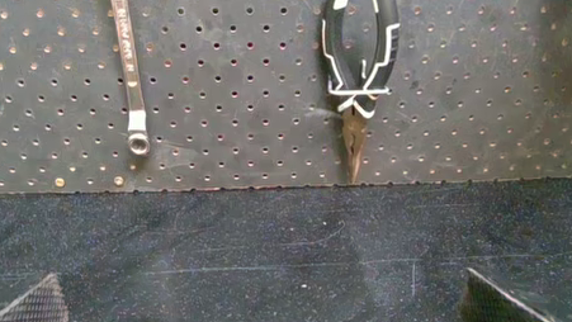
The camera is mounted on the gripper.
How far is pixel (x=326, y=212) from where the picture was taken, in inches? 14.0
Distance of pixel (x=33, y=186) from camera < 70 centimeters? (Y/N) Y
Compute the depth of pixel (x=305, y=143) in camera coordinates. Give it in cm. 36.2
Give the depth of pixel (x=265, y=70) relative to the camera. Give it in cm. 32.7
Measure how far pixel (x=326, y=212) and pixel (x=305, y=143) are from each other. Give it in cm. 6.1
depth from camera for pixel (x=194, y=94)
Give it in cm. 32.8
